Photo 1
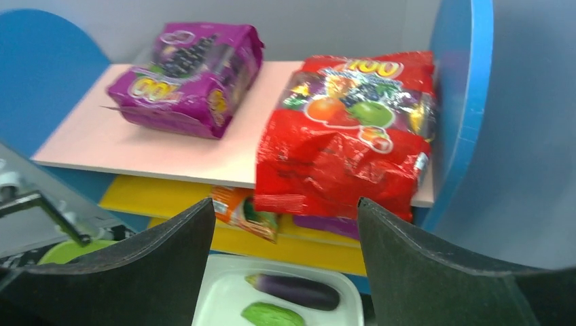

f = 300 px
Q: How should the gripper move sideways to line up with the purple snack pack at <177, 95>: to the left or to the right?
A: Left.
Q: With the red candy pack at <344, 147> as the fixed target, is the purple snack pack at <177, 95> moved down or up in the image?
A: Down.
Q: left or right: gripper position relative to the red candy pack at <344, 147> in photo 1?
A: Left.
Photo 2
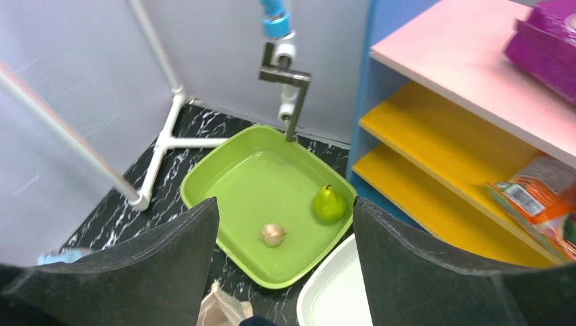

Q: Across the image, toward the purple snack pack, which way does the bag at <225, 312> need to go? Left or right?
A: Right.
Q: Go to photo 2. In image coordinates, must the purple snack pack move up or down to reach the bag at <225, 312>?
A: Down.
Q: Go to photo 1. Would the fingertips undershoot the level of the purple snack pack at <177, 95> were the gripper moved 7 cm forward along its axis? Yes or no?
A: Yes.
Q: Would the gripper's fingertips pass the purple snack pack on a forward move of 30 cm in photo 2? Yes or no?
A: Yes.
